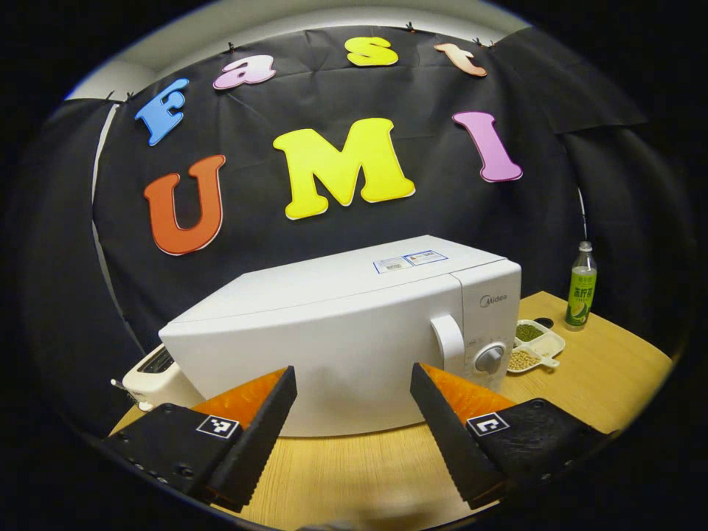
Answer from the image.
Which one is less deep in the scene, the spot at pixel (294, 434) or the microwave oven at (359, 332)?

The microwave oven at (359, 332).

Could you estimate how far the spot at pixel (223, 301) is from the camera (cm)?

25.7cm.

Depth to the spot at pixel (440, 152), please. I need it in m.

0.570m.

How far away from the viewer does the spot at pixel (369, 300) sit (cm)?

18.7cm.

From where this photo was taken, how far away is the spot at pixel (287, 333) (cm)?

18.3cm.

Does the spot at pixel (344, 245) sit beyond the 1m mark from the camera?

Nope.

